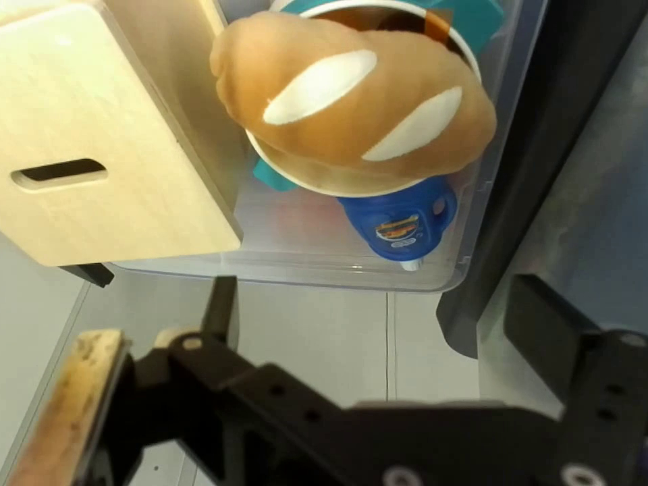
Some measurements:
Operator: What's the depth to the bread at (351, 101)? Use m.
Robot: It's about 0.206 meters away.
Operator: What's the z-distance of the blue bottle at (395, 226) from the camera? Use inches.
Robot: It's about 14.1 inches away.
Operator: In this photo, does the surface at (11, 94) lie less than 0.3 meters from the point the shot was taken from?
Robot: Yes.
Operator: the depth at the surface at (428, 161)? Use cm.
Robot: It's about 23.2 centimeters away.
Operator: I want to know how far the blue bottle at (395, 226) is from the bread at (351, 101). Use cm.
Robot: Around 16.4 centimeters.
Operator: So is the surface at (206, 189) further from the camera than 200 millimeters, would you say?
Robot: Yes.
